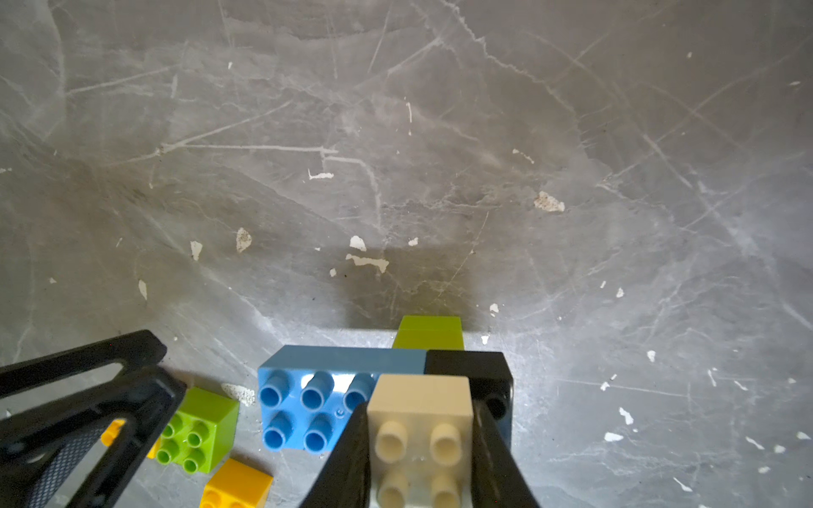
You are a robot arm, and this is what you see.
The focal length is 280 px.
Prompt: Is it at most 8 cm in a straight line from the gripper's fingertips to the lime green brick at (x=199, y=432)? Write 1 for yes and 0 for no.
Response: 0

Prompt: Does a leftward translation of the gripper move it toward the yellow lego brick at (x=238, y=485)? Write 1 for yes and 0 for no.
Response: 1

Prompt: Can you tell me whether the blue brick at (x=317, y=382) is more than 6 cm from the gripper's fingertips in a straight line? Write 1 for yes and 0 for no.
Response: 0

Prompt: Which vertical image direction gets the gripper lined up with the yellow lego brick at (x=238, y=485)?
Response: down

